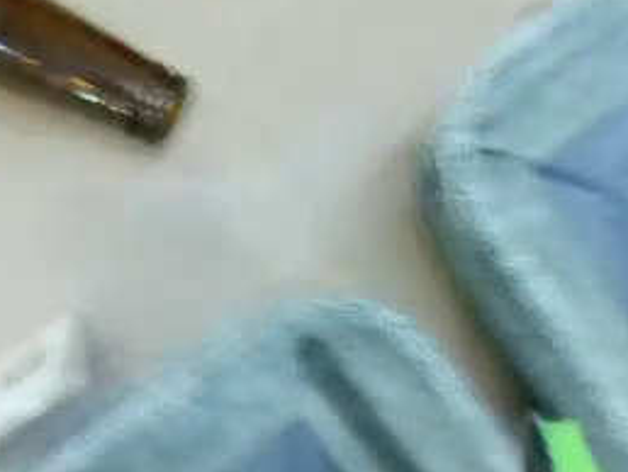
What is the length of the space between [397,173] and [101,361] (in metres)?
0.12

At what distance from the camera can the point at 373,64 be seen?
316 mm

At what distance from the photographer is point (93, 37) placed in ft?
0.90

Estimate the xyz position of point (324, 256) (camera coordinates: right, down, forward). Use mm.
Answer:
(4, 7, 308)

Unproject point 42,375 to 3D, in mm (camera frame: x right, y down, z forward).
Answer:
(-78, 41, 245)

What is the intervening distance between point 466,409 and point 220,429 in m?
0.10

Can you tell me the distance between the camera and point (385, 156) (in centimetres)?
31.3

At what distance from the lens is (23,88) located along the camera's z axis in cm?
28.0

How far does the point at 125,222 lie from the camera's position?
12.04 inches

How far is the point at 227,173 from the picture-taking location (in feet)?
1.01

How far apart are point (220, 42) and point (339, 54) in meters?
0.04

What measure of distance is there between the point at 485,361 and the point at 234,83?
0.13 meters

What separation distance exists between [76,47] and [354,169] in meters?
0.10

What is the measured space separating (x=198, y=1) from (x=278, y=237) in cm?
9.2

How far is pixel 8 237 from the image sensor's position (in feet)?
0.99

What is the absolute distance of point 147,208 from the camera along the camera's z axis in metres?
0.31

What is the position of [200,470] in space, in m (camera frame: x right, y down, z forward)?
(-0.038, 0.080, 0.292)

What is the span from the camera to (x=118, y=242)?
0.30m
